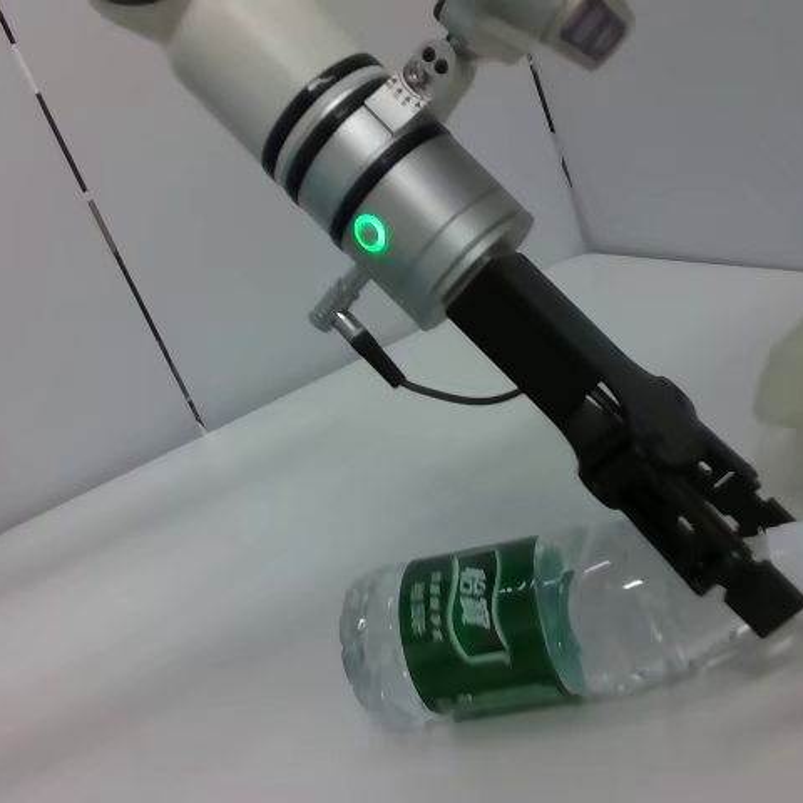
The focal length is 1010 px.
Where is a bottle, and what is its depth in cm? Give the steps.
Pixel: (576, 614)
Opposite edges: (529, 538), (560, 699)
Size in the image = √((560 − 529)² + (699 − 538)²) = 164 px
Real size ≈ 6.0 cm
Depth = focal length × real size ÷ size in the image = 1010 × 6.0 ÷ 164 = 37.0 cm
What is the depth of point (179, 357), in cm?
86.1
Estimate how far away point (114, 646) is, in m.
0.57
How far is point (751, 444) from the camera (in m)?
0.52
